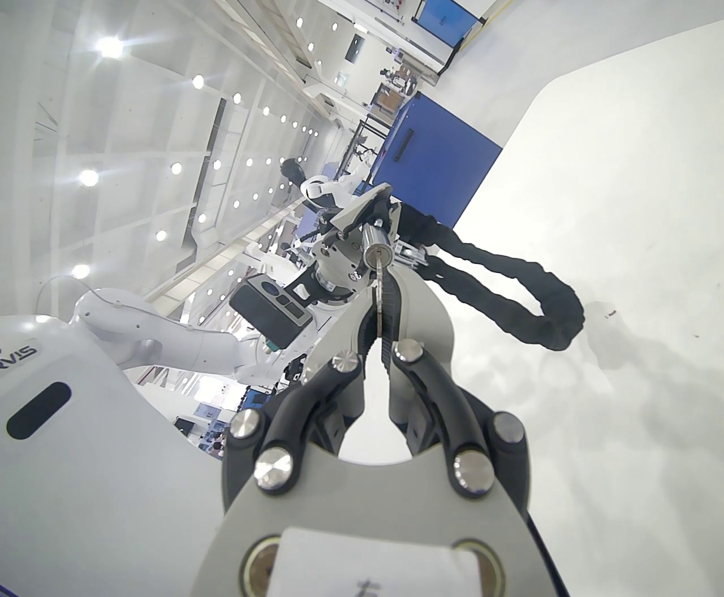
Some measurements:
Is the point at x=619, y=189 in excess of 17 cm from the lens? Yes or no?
Yes
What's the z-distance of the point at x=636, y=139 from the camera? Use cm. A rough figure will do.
33 cm
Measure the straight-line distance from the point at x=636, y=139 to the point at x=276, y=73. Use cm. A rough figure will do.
729 cm
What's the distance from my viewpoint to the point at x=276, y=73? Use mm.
5624 mm
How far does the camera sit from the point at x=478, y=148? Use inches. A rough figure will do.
44 in
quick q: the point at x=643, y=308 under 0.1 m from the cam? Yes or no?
No
